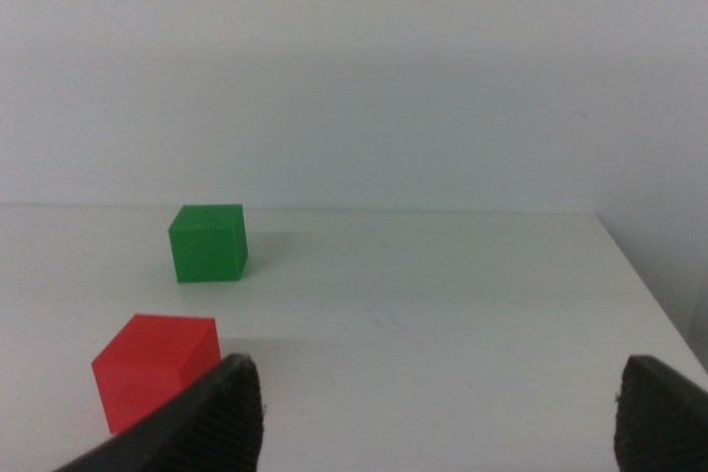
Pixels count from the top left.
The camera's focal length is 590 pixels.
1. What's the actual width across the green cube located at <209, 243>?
2.4 inches
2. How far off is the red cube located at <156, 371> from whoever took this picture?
13.0 inches
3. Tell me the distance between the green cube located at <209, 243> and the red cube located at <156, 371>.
7.1 inches
